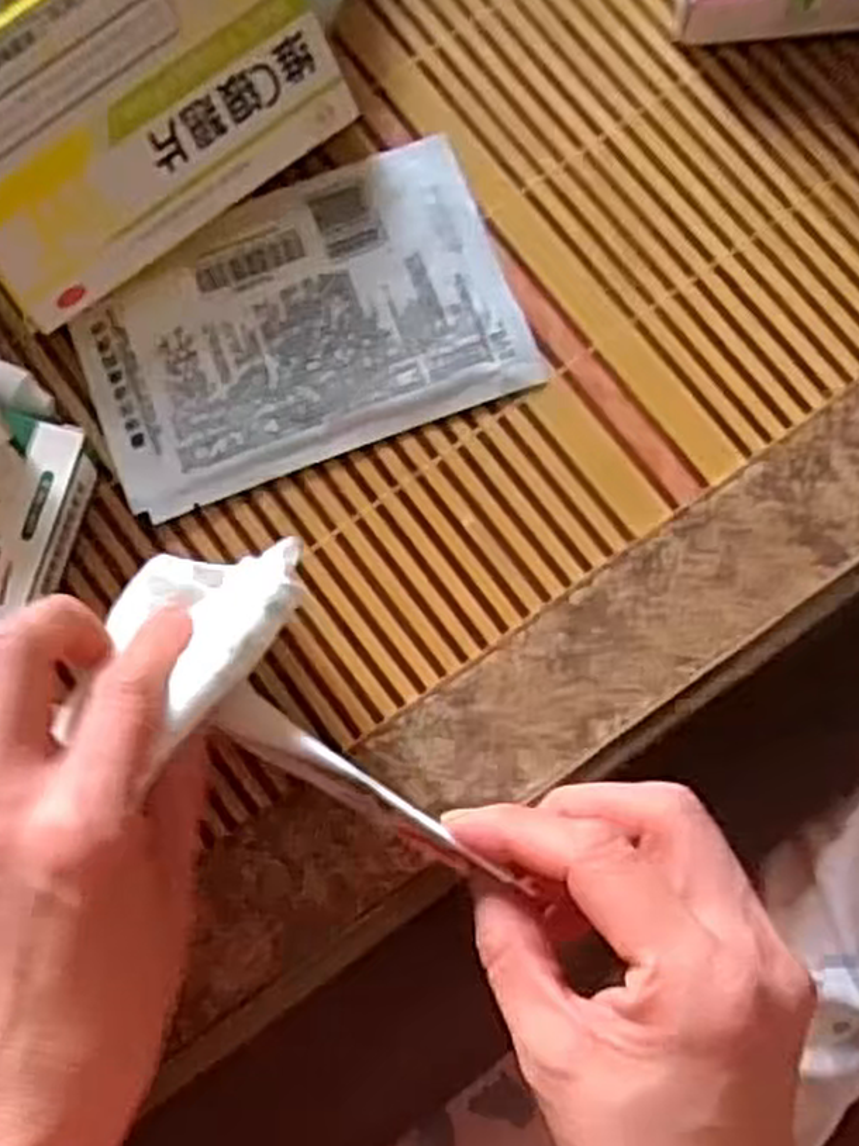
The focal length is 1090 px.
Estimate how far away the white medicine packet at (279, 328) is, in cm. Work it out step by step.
Opposite edges: (90, 399), (497, 253)
Real span ~ 14.0 cm
Apparent span = sqrt((497 - 90)**2 + (399 - 253)**2) = 432 px
Depth = focal length * real span / apparent span = 1090 * 14.0 / 432 = 35.3 cm
